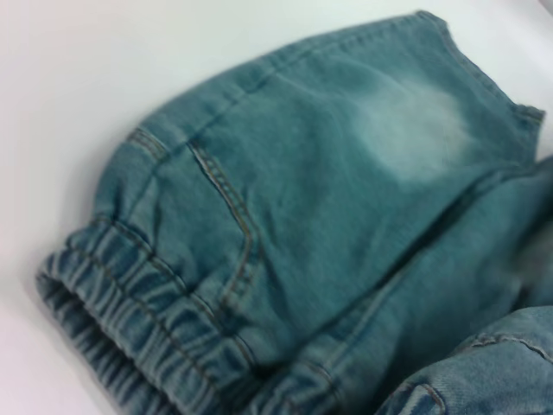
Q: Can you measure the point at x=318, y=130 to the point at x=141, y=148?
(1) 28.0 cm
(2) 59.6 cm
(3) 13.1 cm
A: 3
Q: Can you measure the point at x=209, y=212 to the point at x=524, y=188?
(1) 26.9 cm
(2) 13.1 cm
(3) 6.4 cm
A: 1
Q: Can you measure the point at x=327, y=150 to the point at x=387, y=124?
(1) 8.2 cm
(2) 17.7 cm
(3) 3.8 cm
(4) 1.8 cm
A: 1
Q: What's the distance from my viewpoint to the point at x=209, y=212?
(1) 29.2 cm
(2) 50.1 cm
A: 1
